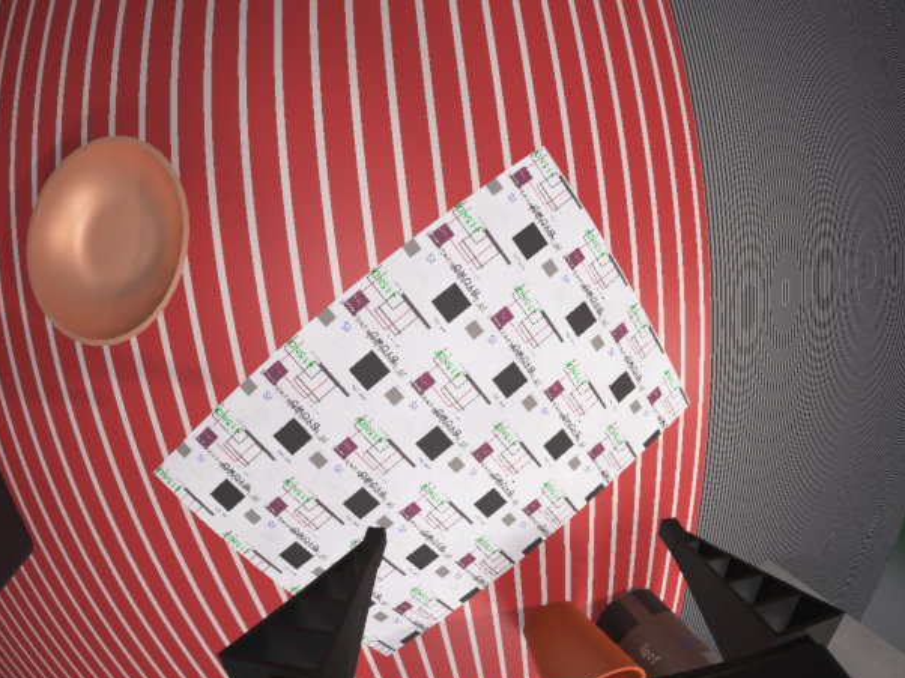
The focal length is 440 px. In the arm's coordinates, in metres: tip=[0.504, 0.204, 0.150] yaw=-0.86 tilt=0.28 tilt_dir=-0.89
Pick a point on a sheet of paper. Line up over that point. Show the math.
Sheet of paper: at (441, 408)
Spot straight below the gripper: (447, 422)
Error right in the picture ≈ -0.003 m
Error up in the picture ≈ 0.008 m
Picture right, in the arm's axes = (cos(yaw), sin(yaw)) = (cos(-0.86), sin(-0.86)) = (0.652, -0.758)
Picture up, in the arm's axes = (-sin(yaw), cos(yaw)) = (0.758, 0.652)
Move = error right × picture right + error up × picture up = -0.003 × (0.652, -0.758) + 0.008 × (0.758, 0.652) = (0.004, 0.007) m
New position = tip + move = (0.504, 0.204) + (0.004, 0.007) = (0.508, 0.211) m
Distance to move = √(0.004² + 0.007²) = 0.008 m
Lined up already (within 0.02 m)? 0.008 < 0.02, so yes
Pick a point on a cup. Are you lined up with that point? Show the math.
Cup: at (575, 650)
Spot straight below the gripper: (447, 422)
Error right in the picture ≈ 0.071 m
Error up in the picture ≈ -0.157 m
Picture right, in the arm's axes = (cos(yaw), sin(yaw)) = (cos(-0.86), sin(-0.86)) = (0.652, -0.758)
Picture up, in the arm's axes = (-sin(yaw), cos(yaw)) = (0.758, 0.652)
Move = error right × picture right + error up × picture up = 0.071 × (0.652, -0.758) + (-0.157) × (0.758, 0.652) = (-0.073, -0.156) m
New position = tip + move = (0.504, 0.204) + (-0.073, -0.156) = (0.431, 0.048) m
Distance to move = √((-0.073)² + (-0.156)²) = 0.172 m
Lined up (within 0.02 m)? 0.172 ≥ 0.02, so no
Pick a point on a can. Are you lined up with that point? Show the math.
Can: at (653, 635)
Spot straight below the gripper: (447, 422)
Error right in the picture ≈ 0.142 m
Error up in the picture ≈ -0.175 m
Picture right, in the arm's axes = (cos(yaw), sin(yaw)) = (cos(-0.86), sin(-0.86)) = (0.652, -0.758)
Picture up, in the arm's axes = (-sin(yaw), cos(yaw)) = (0.758, 0.652)
Move = error right × picture right + error up × picture up = 0.142 × (0.652, -0.758) + (-0.175) × (0.758, 0.652) = (-0.040, -0.222) m
New position = tip + move = (0.504, 0.204) + (-0.040, -0.222) = (0.464, -0.018) m
Distance to move = √((-0.040)² + (-0.222)²) = 0.226 m
Lined up (within 0.02 m)? 0.226 ≥ 0.02, so no
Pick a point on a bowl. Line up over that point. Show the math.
Bowl: at (107, 241)
Spot straight below the gripper: (447, 422)
Error right in the picture ≈ -0.188 m
Error up in the picture ≈ 0.112 m
Picture right, in the arm's axes = (cos(yaw), sin(yaw)) = (cos(-0.86), sin(-0.86)) = (0.652, -0.758)
Picture up, in the arm's axes = (-sin(yaw), cos(yaw)) = (0.758, 0.652)
Move = error right × picture right + error up × picture up = -0.188 × (0.652, -0.758) + 0.112 × (0.758, 0.652) = (-0.038, 0.216) m
New position = tip + move = (0.504, 0.204) + (-0.038, 0.216) = (0.466, 0.420) m
Distance to move = √((-0.038)² + 0.216²) = 0.219 m
Lined up already (within 0.02 m)? 0.219 ≥ 0.02, so no
